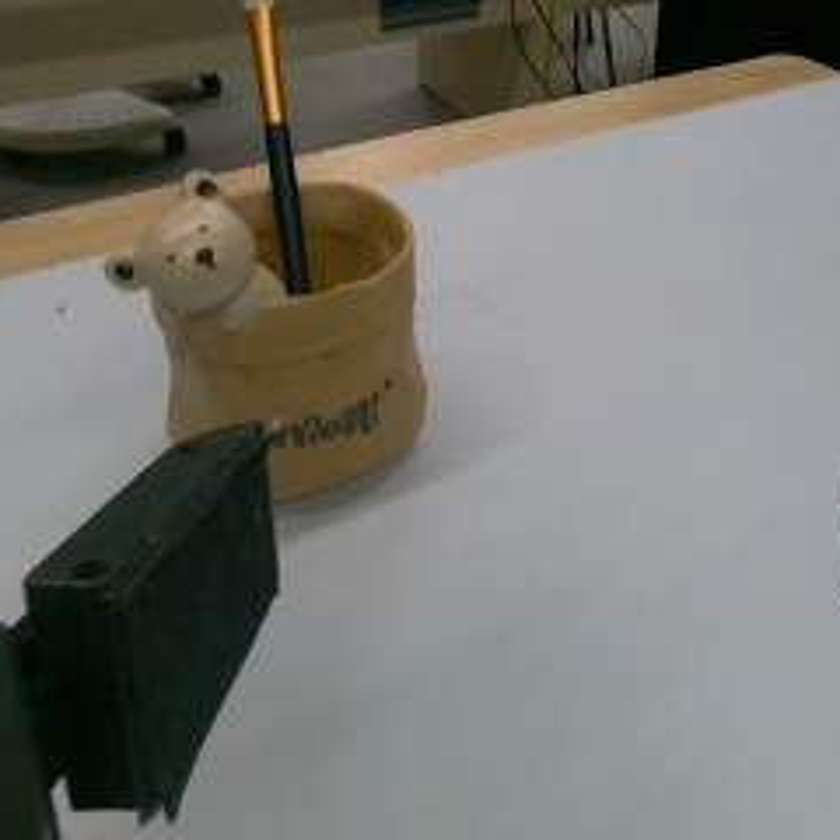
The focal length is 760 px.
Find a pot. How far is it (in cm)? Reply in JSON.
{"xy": [306, 351], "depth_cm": 21.1}
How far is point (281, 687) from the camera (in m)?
0.20
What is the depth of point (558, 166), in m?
0.43
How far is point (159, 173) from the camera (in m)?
1.66
